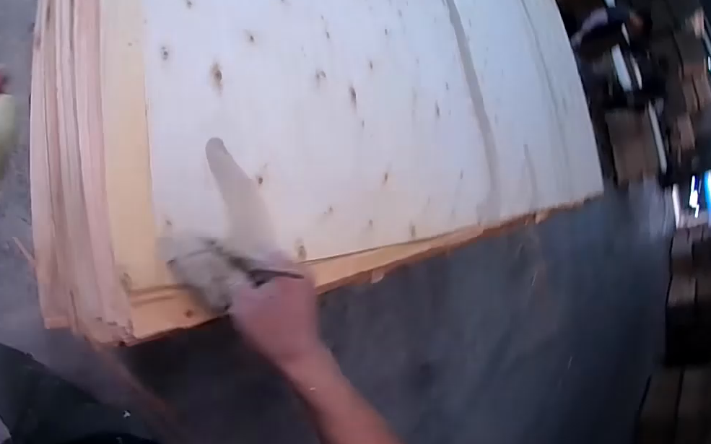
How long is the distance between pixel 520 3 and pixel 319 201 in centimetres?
143.9

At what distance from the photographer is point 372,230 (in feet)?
2.31

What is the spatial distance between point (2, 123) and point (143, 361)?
1.08 meters

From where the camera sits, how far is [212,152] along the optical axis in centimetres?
50.8

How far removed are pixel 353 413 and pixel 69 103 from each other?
1.964 ft

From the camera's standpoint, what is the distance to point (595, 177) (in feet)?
6.56

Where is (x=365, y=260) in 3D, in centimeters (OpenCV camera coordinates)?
(1.6, 5.9, 68.2)

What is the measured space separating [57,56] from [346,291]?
1447 mm

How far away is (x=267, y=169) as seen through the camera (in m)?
0.57

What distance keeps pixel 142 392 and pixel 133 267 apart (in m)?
0.97

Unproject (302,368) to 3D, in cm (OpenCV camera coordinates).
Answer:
(-4.5, 13.4, 38.8)

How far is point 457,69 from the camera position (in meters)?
1.00

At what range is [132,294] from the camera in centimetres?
42.0

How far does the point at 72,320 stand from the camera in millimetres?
672

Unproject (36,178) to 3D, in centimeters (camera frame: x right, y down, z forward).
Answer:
(-58.8, -7.9, 66.7)

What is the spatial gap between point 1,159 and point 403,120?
665 millimetres

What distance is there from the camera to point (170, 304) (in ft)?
1.48

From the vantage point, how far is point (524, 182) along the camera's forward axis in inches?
47.99
